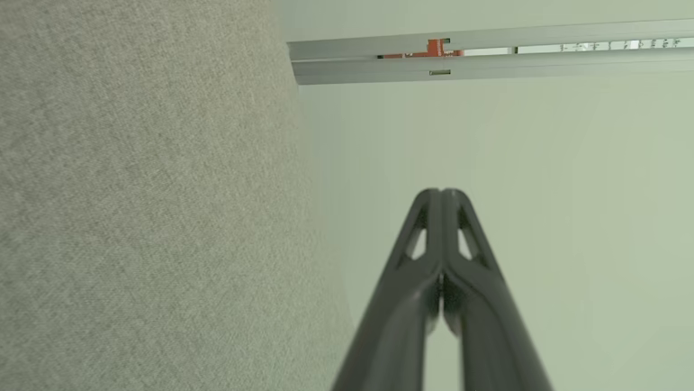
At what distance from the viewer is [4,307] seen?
0.160m

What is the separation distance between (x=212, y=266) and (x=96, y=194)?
88mm

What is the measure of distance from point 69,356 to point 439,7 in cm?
62.8

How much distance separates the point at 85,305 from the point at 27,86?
84mm

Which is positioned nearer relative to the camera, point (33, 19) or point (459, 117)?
point (33, 19)

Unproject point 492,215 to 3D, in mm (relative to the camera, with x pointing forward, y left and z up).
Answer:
(843, -290, -40)

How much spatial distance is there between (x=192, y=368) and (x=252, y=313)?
2.52 inches

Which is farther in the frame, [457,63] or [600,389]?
[600,389]

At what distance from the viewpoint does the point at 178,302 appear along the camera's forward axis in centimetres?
24.0

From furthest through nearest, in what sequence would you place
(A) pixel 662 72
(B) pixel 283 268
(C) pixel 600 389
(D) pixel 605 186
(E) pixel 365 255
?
(C) pixel 600 389
(E) pixel 365 255
(D) pixel 605 186
(A) pixel 662 72
(B) pixel 283 268

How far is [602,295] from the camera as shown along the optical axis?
0.914m

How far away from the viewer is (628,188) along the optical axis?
0.752m

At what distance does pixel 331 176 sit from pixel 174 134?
63.6 cm

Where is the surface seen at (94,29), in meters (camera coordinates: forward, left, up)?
(0.192, 0.101, 0.068)

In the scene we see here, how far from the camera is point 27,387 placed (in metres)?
0.168

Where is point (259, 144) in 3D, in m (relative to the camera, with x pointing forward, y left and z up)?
(0.326, 0.060, 0.037)

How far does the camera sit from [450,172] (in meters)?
0.809

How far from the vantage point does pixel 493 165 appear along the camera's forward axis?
2.563ft

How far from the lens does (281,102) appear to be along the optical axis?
0.368 metres

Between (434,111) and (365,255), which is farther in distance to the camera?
(365,255)

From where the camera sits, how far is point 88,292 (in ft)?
0.624

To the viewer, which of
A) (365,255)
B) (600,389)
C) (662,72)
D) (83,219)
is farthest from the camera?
(600,389)

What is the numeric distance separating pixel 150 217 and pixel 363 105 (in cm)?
58.6
